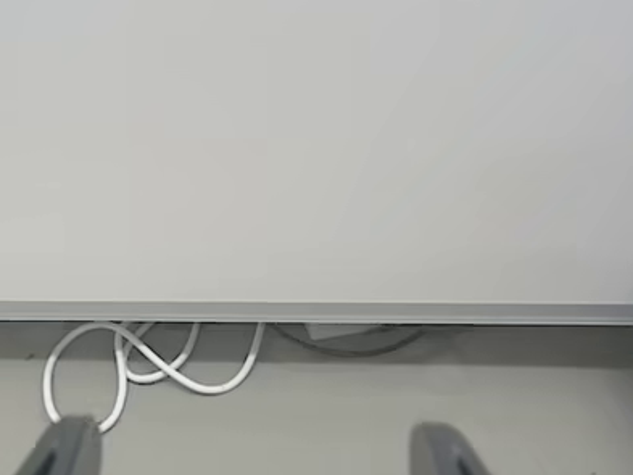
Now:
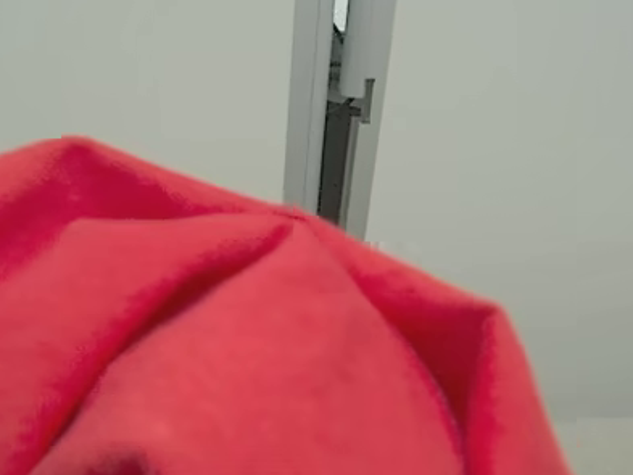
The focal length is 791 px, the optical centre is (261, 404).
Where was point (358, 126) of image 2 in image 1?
out of view
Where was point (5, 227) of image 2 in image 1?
moved
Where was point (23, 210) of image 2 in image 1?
moved
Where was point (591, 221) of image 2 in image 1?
out of view
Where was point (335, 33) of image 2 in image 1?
out of view
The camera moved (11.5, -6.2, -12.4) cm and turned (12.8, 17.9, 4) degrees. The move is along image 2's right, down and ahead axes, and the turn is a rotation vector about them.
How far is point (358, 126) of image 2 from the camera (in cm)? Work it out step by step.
Same point in image 1: out of view, so can't triangulate
Depth ≈ 62.5 cm
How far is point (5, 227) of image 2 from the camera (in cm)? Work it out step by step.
Same point in image 1: it moved, so can't triangulate
Depth ≈ 9.7 cm
